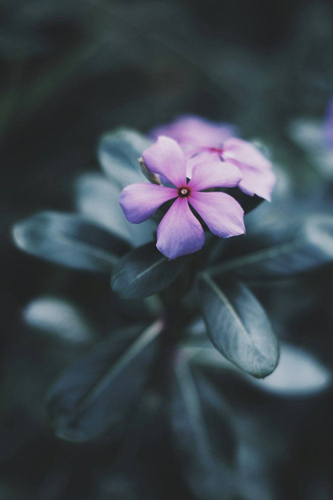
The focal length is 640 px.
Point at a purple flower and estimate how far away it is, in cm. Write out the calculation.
Pixel: (184, 194)
Endpoints: (132, 184), (244, 230)
Size in pixels = √((244 − 132)² + (230 − 184)²) = 121 px
Physical size ≈ 3.9 cm
Distance from the camera = focal length × physical size / size in pixels = 640 × 3.9 / 121 = 20.6 cm
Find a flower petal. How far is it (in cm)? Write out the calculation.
Pixel: (179, 231)
Endpoints: (175, 258), (183, 198)
Size in pixels = √((183 − 175)² + (258 − 198)²) = 61 px
Physical size ≈ 1.9 cm
Distance from the camera = focal length × physical size / size in pixels = 640 × 1.9 / 61 = 19.9 cm
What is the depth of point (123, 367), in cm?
27.2
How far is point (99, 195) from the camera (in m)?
0.284
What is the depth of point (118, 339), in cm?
27.7
